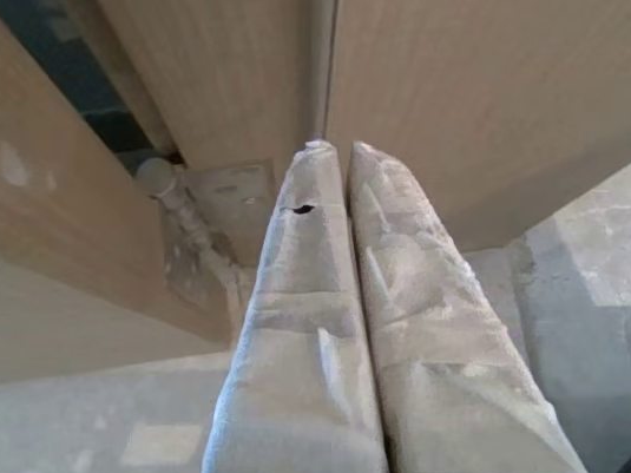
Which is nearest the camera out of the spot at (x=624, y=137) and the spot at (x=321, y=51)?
the spot at (x=321, y=51)
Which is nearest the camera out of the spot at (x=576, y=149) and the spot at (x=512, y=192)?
the spot at (x=576, y=149)
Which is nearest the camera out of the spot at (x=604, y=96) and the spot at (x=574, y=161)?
the spot at (x=604, y=96)
